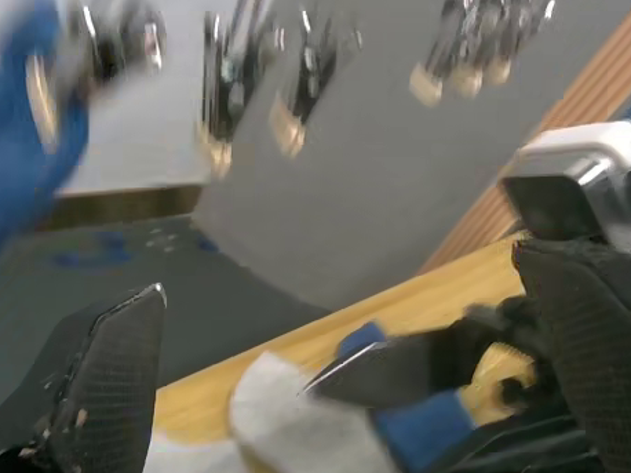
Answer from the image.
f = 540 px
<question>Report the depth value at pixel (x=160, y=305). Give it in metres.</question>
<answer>0.110 m</answer>
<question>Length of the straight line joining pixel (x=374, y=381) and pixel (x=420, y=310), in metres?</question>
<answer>0.276 m</answer>
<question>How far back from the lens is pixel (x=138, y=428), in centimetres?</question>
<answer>8.3 cm</answer>
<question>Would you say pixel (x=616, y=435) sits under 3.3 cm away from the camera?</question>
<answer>no</answer>
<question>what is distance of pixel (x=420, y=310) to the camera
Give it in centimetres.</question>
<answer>45.3 cm</answer>
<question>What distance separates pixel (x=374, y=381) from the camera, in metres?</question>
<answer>0.185 m</answer>
